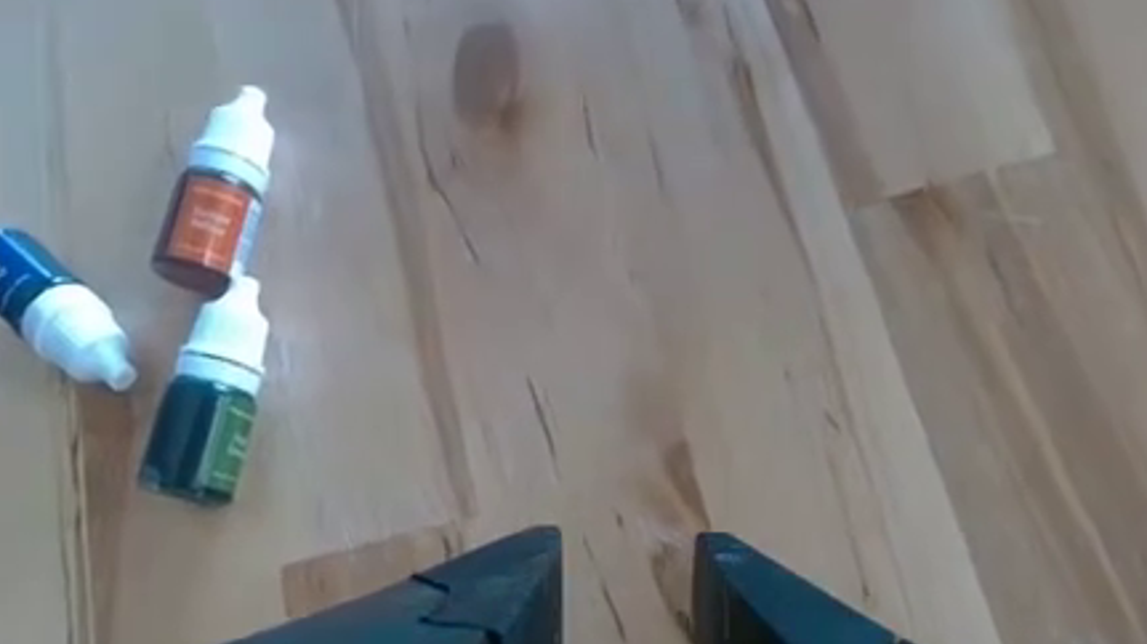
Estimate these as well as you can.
The physical length of the vial near (206, 243) comes to roughly 5.0 cm.
The vial near (206, 243) sits 18.7 cm from the camera.
